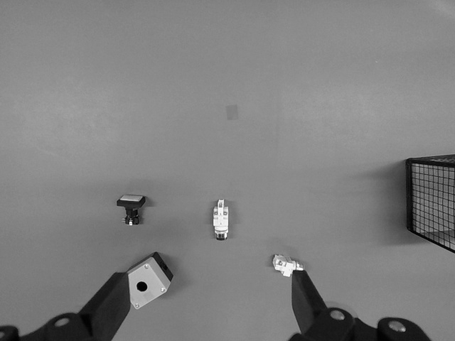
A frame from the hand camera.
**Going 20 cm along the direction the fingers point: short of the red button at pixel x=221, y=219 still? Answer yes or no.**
Yes.

